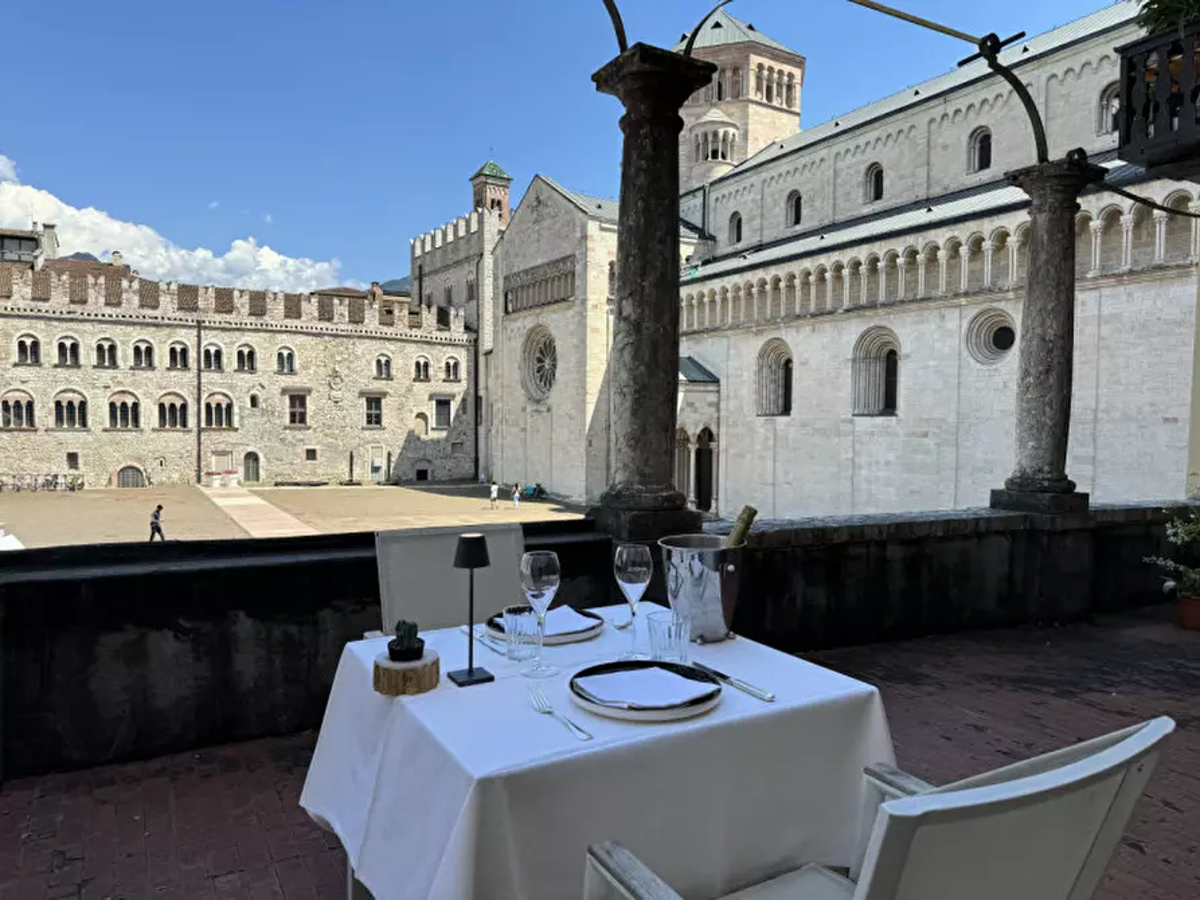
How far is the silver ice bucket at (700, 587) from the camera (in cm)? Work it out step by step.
Edges: (700, 533), (700, 643)
Actual span ≈ 32.8 cm
Span in the image = 643 - 533 = 110 px
Focal length ≈ 810 px
Distance from the camera = focal length × actual span / span in the image = 810 × 32.8 / 110 = 241.5 cm
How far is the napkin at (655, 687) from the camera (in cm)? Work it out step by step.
Edges: (573, 687), (720, 687)
Actual span ≈ 35.2 cm
Span in the image = 720 - 573 = 147 px
Distance from the camera = focal length × actual span / span in the image = 810 × 35.2 / 147 = 194.0 cm
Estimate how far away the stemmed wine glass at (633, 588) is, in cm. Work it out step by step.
Edges: (633, 542), (633, 657)
Actual span ≈ 35.2 cm
Span in the image = 657 - 542 = 115 px
Distance from the camera = focal length × actual span / span in the image = 810 × 35.2 / 115 = 247.9 cm
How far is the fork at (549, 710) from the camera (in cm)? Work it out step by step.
Edges: (530, 686), (590, 740)
Actual span ≈ 18.5 cm
Span in the image = √((590 - 530)² + (740 - 686)²) = 81 px
Distance from the camera = focal length × actual span / span in the image = 810 × 18.5 / 81 = 185.0 cm
